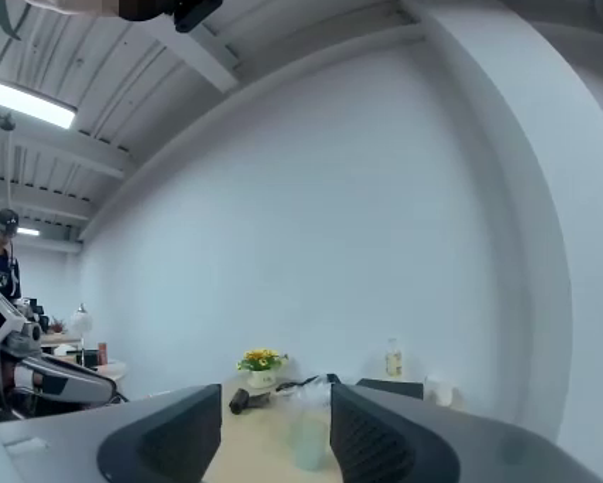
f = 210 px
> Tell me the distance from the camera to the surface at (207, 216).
1366 millimeters
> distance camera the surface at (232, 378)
913 millimeters
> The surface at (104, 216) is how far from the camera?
2374 millimeters
